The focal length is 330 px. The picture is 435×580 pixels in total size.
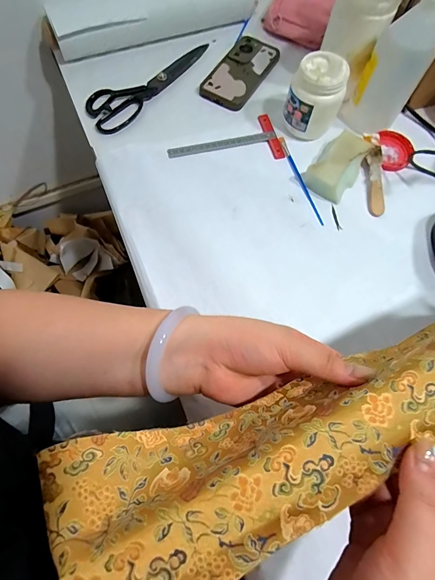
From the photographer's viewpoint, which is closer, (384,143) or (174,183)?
(174,183)

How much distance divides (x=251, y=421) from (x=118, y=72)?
0.655 m

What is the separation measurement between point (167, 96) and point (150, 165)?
152 mm

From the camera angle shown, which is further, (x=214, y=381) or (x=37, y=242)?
(x=37, y=242)

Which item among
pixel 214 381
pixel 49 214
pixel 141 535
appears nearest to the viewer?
pixel 141 535

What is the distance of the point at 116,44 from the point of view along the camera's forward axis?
559 millimetres

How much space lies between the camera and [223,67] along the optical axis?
1.826 ft

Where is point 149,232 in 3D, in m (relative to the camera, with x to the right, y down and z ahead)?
(-0.089, -0.076, 0.438)

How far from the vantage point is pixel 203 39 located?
0.594m

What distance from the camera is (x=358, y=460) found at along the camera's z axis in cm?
19.9

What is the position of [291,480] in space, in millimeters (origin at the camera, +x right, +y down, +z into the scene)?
(43, 110, 192)

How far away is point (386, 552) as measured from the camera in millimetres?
180

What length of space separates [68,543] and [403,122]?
2.178 feet

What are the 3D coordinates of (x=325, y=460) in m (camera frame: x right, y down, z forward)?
(0.064, 0.101, 0.197)

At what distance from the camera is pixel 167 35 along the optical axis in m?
0.582

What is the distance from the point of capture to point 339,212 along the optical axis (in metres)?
0.467

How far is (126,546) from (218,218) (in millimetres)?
374

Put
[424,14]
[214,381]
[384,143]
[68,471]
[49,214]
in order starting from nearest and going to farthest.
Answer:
[68,471]
[214,381]
[424,14]
[384,143]
[49,214]

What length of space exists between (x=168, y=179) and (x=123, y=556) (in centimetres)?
41.7

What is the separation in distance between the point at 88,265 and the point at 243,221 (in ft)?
1.925

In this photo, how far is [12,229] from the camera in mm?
803

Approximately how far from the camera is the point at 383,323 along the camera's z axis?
0.410 meters
